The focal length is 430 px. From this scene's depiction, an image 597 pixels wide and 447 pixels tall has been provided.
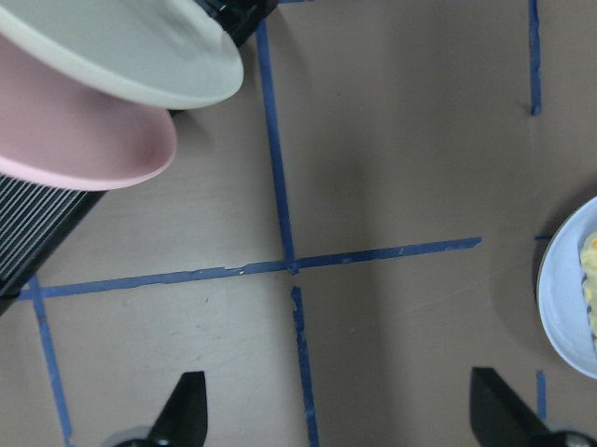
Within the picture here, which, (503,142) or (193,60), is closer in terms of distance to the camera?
(193,60)

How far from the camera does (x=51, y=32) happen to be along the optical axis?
203 mm

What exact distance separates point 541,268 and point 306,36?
306 millimetres

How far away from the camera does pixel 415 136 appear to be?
40.2cm

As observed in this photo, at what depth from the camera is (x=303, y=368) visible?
0.430 meters

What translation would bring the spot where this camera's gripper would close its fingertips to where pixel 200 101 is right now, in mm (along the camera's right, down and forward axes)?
(-74, -133, 104)

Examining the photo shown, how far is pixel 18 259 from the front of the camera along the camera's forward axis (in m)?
0.386

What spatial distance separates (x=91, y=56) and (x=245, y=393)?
1.103 feet

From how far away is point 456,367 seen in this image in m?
0.439

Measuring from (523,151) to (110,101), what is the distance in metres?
0.368

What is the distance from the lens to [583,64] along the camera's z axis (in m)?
0.400

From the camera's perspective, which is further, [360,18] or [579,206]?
[579,206]

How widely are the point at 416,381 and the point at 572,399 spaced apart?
0.562ft

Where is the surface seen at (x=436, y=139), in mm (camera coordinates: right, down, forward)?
(126, -80, 403)

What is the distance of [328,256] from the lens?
1.361 feet

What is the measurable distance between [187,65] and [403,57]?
0.663 ft

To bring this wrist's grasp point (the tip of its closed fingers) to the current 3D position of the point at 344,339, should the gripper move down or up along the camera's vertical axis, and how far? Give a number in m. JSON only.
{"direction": "down", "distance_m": 0.056}

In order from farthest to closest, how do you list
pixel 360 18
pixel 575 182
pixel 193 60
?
pixel 575 182, pixel 360 18, pixel 193 60

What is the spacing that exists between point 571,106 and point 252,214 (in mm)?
317

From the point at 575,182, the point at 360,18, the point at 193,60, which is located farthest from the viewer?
the point at 575,182

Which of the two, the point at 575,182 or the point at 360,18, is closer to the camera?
the point at 360,18

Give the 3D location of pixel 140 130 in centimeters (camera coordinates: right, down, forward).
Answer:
(-12.3, -7.2, 33.1)

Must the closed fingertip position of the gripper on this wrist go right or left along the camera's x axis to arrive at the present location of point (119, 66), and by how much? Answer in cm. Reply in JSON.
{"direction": "left", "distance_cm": 10.7}

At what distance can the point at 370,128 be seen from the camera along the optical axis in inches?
15.68

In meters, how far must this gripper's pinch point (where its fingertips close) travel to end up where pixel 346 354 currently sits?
0.282

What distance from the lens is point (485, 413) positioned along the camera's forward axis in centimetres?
13.4

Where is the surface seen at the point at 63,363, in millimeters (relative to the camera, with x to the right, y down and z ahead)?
(-229, 134, 416)
